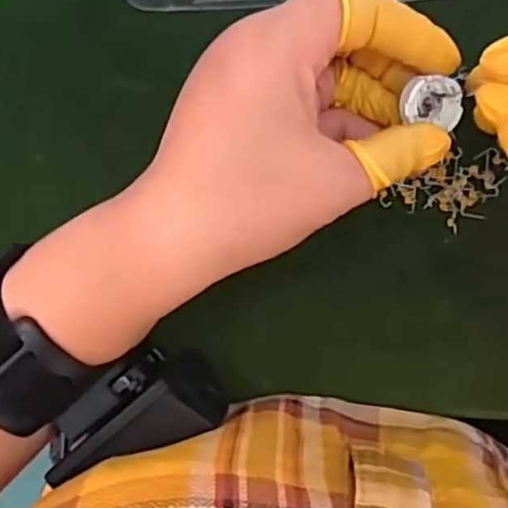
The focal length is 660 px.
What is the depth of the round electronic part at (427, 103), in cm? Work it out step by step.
Edge pixels: (398, 106), (463, 106)
Actual size ≈ 2.4 cm
Apparent size = 463 - 398 = 65 px
Distance = focal length × actual size / apparent size = 660 × 2.4 / 65 = 24.4 cm
